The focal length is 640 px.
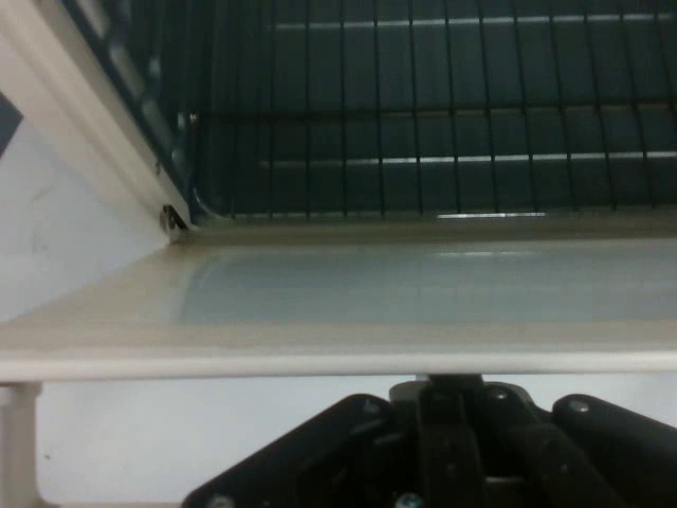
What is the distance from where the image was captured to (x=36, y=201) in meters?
0.444

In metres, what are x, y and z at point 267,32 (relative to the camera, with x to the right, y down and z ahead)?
(-0.051, -0.156, 0.452)

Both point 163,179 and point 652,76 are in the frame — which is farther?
point 652,76

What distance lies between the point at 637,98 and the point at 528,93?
7.1 centimetres

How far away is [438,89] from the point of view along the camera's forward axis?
0.437 m

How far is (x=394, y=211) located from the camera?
410 millimetres

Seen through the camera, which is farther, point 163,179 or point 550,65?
point 550,65

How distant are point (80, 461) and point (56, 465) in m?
0.015

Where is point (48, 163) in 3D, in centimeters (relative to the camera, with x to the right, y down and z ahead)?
(-20.4, -6.3, 45.2)

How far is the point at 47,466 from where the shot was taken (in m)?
0.393

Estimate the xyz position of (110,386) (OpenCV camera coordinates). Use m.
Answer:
(-0.144, 0.084, 0.405)

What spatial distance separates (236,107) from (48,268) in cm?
16.5

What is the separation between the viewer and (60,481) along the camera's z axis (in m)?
0.391

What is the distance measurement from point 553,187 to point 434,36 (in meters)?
0.136

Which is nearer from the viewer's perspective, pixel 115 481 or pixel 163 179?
pixel 163 179

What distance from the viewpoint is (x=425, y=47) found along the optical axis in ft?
1.466

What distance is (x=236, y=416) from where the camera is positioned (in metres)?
0.397

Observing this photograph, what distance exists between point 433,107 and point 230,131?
137mm

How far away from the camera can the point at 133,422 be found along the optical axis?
398 millimetres

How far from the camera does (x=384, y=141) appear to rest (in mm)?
428

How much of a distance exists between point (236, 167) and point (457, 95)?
0.157 m
